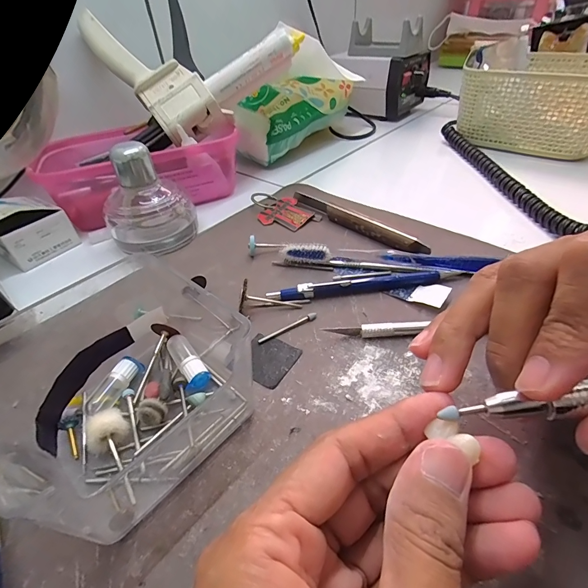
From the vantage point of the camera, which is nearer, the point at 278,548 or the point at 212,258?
the point at 278,548

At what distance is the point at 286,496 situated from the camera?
0.328ft

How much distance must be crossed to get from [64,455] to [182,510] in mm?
66

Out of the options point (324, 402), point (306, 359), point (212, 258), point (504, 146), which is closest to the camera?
point (324, 402)

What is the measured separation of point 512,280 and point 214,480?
147mm

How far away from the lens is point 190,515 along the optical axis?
15.0 centimetres

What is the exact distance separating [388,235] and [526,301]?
0.580 ft

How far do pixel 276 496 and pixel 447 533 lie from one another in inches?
1.78

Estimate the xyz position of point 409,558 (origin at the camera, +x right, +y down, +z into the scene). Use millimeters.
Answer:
(28, 63, 84)

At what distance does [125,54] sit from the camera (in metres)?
0.341

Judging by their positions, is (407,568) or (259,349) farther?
(259,349)

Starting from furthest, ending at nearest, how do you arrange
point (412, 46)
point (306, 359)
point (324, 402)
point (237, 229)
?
point (412, 46), point (237, 229), point (306, 359), point (324, 402)

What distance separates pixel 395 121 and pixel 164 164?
374 mm

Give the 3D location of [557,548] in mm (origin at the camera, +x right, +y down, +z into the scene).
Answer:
(99, 96, 133)

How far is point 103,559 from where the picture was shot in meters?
0.140

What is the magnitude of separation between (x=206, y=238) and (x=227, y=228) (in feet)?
0.076

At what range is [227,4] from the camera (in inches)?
22.53

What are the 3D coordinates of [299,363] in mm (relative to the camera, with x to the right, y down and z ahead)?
(3, 40, 206)

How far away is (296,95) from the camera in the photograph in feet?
1.378

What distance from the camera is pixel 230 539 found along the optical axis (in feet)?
0.305

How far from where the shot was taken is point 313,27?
0.560 m

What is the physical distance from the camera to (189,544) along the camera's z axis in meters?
0.142

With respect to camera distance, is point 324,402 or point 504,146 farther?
point 504,146
